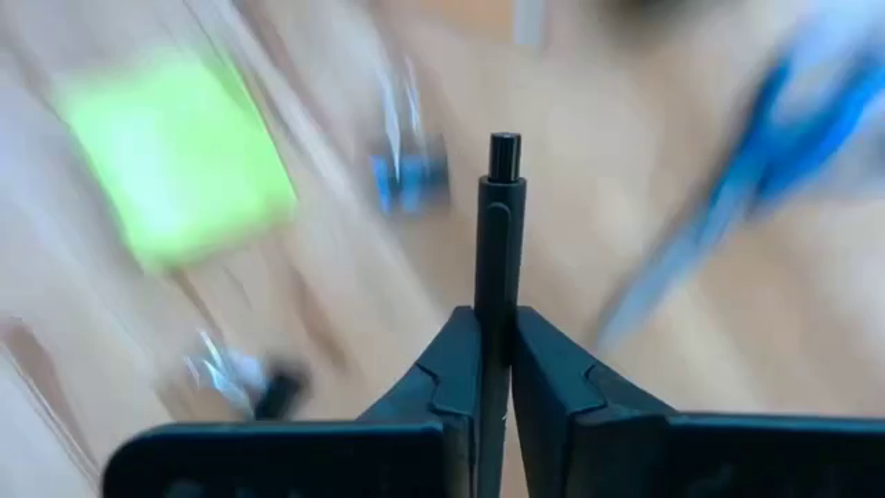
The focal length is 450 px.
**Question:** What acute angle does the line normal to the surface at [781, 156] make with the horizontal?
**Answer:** 88 degrees

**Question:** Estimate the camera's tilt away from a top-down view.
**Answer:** 1 degree

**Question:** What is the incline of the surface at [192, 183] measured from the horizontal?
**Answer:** 10 degrees

